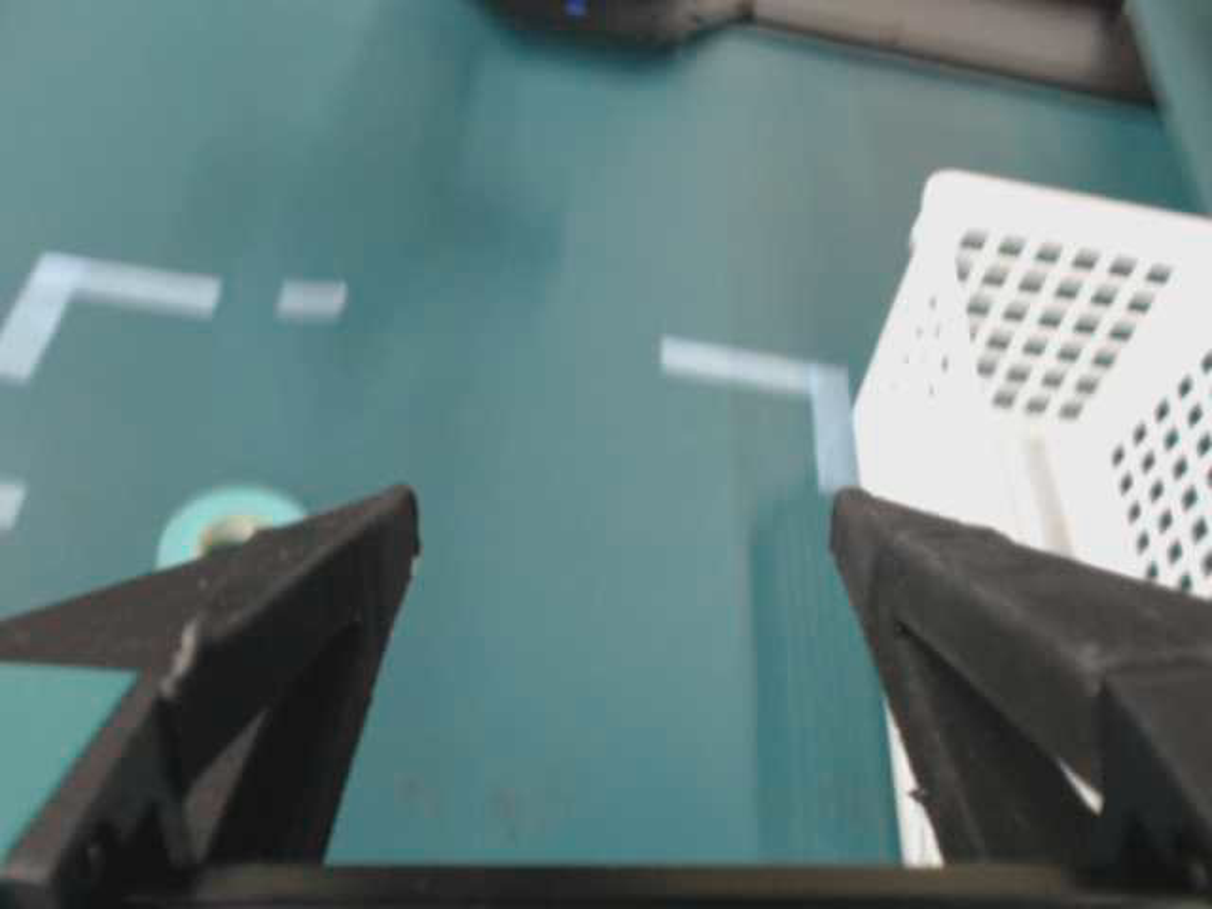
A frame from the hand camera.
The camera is 38.0 cm above the tabletop.
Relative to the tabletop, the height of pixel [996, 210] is 11.4 cm.
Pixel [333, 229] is 0.0 cm above the tabletop.
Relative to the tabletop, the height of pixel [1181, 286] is 9.9 cm.
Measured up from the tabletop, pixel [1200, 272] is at 10.8 cm.
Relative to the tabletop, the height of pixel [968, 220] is 10.8 cm.
